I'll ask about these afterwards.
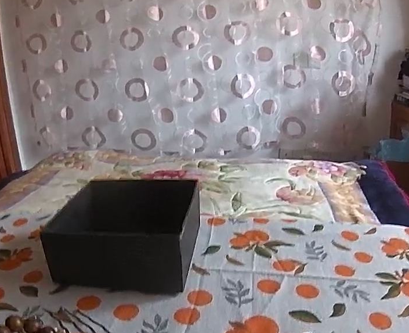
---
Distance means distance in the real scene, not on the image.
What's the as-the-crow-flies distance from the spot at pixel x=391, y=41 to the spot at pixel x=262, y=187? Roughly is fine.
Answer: 1.5 metres
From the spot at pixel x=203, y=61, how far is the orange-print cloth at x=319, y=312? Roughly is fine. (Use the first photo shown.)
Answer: 2.0 metres
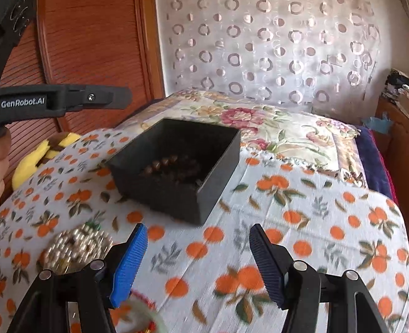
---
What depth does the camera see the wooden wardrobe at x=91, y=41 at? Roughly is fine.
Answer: 0.7 metres
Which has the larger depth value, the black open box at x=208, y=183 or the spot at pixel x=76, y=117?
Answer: the spot at pixel x=76, y=117
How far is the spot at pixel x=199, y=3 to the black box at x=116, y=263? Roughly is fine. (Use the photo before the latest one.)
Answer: 2.0 metres
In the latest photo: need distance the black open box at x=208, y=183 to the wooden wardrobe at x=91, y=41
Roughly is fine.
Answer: 1.1 metres
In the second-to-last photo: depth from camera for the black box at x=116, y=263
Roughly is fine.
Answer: 0.3 metres
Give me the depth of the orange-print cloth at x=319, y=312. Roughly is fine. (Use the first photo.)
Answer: 0.3 metres
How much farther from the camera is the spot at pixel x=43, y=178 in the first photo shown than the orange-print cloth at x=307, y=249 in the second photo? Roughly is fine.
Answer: 1.1 metres
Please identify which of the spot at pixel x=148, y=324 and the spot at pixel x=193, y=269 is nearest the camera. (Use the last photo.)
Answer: the spot at pixel x=148, y=324
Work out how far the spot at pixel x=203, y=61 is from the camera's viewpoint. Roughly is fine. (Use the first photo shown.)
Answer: 2.1 metres
